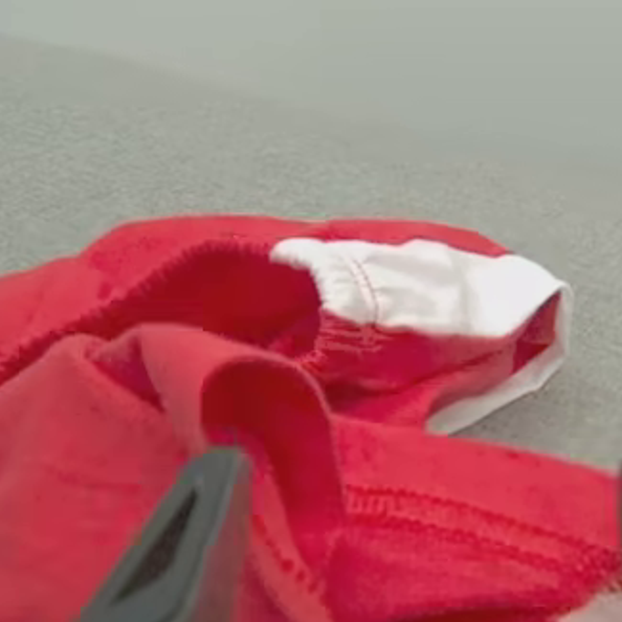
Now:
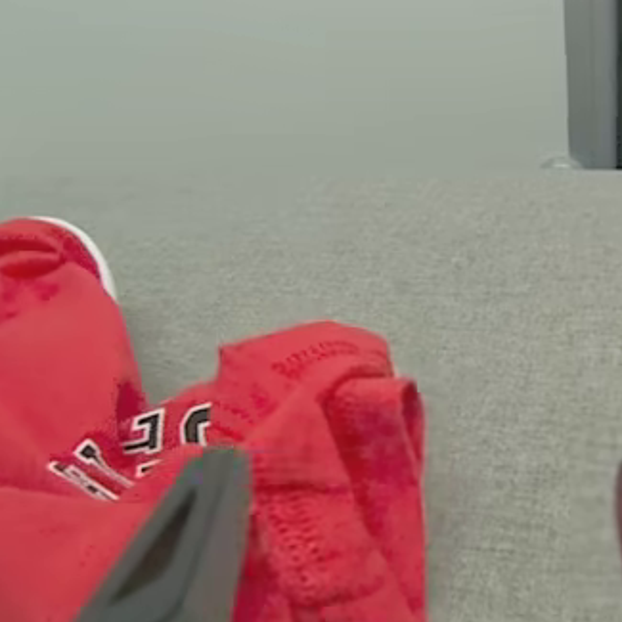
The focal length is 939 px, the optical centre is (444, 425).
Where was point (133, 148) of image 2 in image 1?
[426, 97]
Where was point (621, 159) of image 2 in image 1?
out of view
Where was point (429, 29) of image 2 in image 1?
out of view
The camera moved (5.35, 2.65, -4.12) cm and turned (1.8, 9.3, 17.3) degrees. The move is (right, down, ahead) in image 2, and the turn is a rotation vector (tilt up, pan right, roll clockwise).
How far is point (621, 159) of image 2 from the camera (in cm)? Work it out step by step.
Same point in image 1: out of view, so can't triangulate
Depth by eye ≈ 70.9 cm
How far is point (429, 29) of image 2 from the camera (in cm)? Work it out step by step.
Same point in image 1: out of view, so can't triangulate
Depth by eye ≈ 66.6 cm
